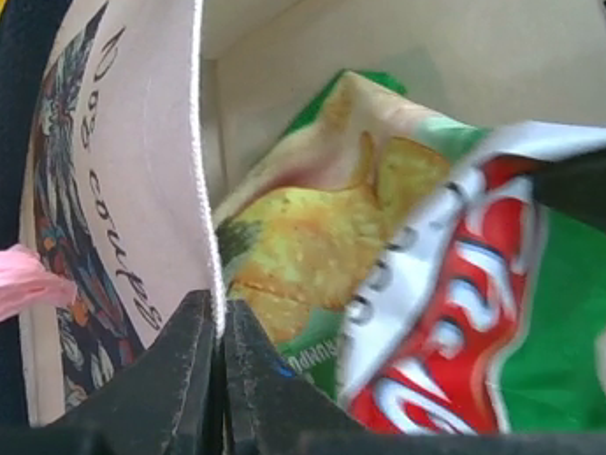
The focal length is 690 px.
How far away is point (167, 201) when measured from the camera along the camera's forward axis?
0.454ft

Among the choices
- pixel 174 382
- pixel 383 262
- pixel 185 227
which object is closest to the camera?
pixel 174 382

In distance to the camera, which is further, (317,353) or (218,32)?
(218,32)

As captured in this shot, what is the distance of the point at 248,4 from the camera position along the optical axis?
1.115 feet

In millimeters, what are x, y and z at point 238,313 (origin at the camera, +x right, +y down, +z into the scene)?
(-12, 16, 126)

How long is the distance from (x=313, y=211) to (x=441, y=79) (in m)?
0.088

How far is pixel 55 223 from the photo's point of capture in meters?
0.183

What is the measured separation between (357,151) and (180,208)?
15.5cm

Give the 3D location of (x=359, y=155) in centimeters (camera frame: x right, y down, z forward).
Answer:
(2.2, -2.9, 27.9)

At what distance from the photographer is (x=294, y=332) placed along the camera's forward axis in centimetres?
25.2

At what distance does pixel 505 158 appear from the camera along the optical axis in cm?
19.3

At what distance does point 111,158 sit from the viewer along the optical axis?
15.5 cm

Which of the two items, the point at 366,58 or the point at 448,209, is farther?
the point at 366,58

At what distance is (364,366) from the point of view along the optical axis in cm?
18.4

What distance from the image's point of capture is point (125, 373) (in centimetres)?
9.7

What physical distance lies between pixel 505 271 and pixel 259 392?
122 mm

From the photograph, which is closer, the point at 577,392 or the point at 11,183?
the point at 11,183

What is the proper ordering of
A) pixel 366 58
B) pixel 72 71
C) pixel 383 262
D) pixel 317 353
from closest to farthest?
pixel 72 71
pixel 383 262
pixel 317 353
pixel 366 58

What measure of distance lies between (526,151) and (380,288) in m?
0.053

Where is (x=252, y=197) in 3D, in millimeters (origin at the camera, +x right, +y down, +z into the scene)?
(-22, -13, 294)

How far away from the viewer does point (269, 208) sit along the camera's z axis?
27.4 cm

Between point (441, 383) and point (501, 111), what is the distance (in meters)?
0.138

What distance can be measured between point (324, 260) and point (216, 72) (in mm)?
192
